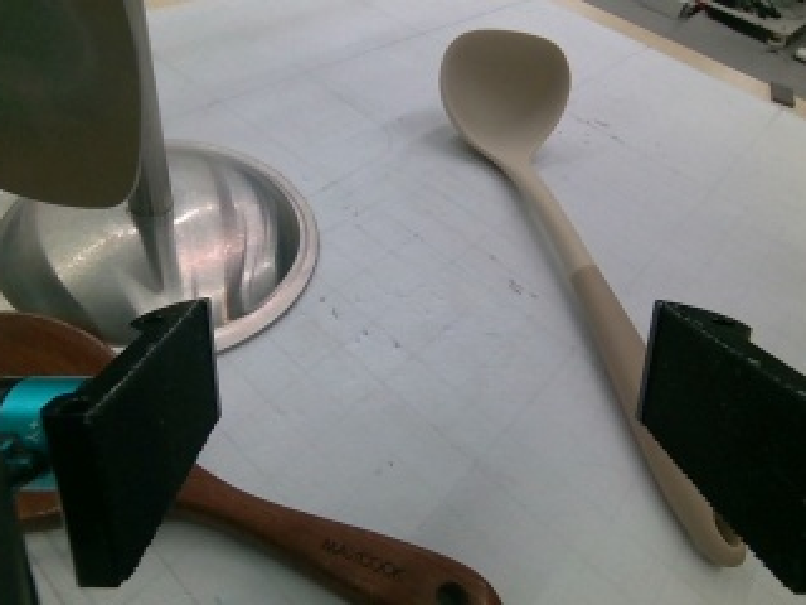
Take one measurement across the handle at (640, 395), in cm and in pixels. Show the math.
Real size ≈ 21.5 cm
Endpoints: (525, 164), (726, 566)
Size in pixels = √((726 - 525)² + (566 - 164)²) = 449 px
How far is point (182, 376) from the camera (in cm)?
8.6
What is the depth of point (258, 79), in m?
0.36
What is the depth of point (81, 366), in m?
0.16
